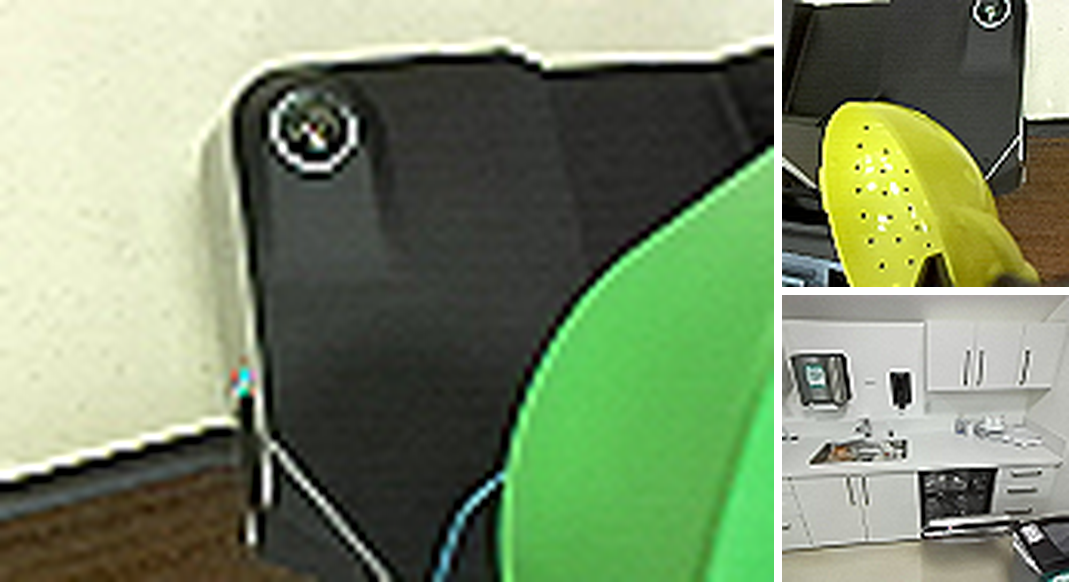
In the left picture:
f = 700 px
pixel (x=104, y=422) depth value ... 689 millimeters
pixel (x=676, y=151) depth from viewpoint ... 543 millimeters
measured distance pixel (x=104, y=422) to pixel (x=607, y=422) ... 654 millimeters
